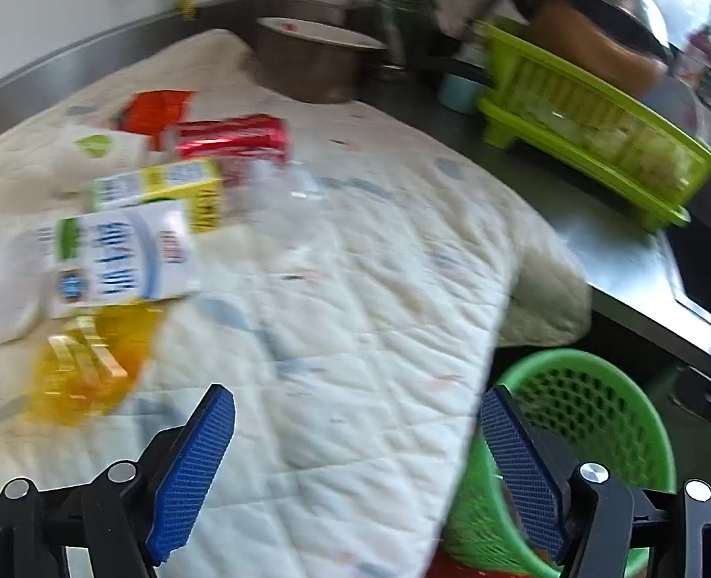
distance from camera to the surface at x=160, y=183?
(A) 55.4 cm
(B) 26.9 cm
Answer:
B
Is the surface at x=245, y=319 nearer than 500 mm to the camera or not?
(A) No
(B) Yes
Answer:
B
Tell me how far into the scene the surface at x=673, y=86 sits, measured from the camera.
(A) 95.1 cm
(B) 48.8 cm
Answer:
B
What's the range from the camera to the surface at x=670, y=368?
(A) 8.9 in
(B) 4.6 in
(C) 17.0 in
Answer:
C
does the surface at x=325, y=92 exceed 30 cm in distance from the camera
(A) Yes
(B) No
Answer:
A
